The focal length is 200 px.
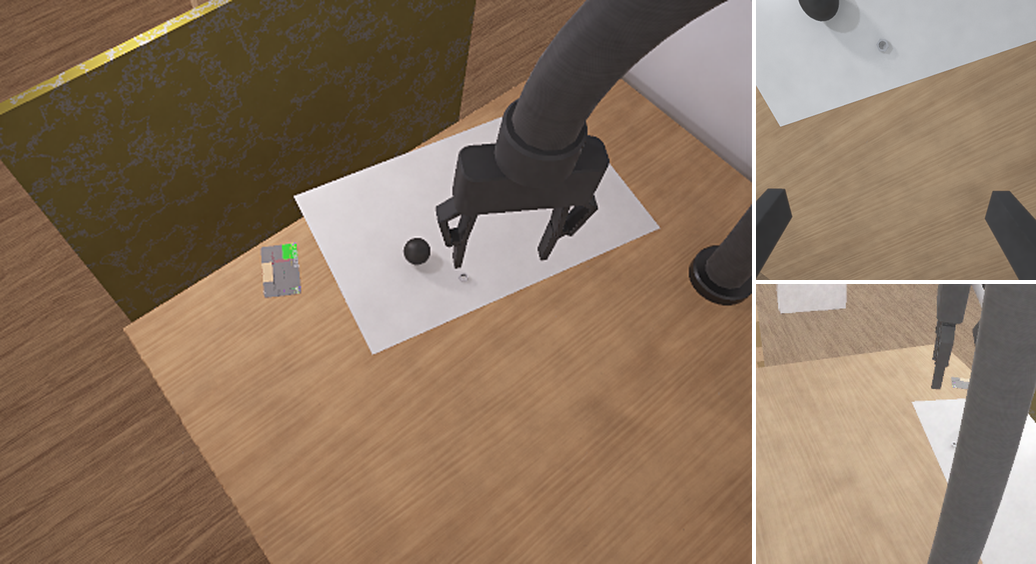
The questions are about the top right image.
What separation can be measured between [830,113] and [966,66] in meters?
0.18

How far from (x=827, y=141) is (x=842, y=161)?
0.04m

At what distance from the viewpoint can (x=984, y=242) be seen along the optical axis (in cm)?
36.7

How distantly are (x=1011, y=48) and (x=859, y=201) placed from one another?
0.990ft

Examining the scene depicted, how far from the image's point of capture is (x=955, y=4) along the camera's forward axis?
21.9 centimetres

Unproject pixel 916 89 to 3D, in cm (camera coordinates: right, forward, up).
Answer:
(2.6, 25.4, 6.6)

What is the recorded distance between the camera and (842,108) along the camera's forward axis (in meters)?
0.26

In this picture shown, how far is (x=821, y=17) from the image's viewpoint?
196 millimetres

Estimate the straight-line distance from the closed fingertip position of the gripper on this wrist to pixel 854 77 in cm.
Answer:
19.6

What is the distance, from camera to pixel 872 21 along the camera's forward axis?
0.22 meters

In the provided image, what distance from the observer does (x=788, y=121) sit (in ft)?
0.88

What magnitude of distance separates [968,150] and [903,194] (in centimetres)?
12.2

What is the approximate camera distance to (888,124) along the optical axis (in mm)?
273

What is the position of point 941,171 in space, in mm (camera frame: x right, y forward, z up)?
(69, 305, -48)

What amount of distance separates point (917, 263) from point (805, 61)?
402mm

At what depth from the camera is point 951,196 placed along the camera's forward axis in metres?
0.32

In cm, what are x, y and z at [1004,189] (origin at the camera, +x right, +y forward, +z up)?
(17.3, 32.0, -8.0)

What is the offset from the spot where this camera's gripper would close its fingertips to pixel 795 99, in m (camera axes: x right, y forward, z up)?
(-0.130, 0.164, 0.084)

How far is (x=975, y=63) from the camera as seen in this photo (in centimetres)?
24.4

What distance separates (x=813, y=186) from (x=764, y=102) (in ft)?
0.47
